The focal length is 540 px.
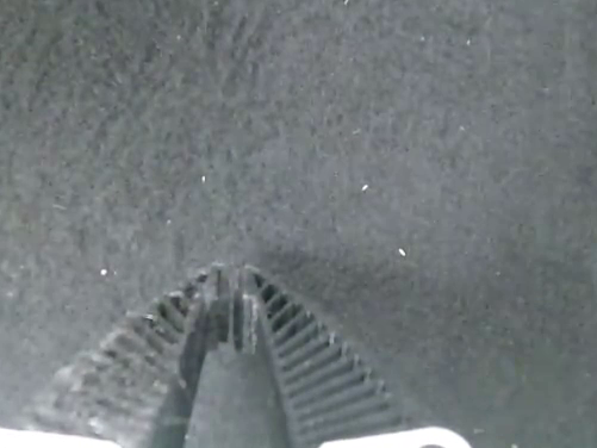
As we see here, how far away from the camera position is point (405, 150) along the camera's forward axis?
0.14 m

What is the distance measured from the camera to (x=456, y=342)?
0.457 ft

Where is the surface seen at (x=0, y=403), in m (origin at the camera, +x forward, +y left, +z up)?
(0.134, 0.075, -0.045)

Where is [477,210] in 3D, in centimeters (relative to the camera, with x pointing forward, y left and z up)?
(13.9, -4.4, 0.4)

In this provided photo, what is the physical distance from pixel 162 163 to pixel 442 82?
0.243 feet

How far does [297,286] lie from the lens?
137 mm

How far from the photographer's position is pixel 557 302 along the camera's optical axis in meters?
0.14

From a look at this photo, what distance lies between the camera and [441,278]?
0.14m

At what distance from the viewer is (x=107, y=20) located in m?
0.14

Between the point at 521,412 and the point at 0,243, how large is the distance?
13.6 centimetres

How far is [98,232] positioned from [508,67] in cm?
11.2

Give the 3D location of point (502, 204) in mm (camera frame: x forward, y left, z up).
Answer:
(139, -51, 5)

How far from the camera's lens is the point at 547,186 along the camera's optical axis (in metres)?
0.14

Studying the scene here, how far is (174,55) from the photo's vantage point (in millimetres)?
136

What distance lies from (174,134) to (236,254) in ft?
0.11

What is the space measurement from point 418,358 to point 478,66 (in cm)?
7.5

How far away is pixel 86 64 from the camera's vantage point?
0.14 metres

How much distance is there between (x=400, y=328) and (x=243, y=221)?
48 mm
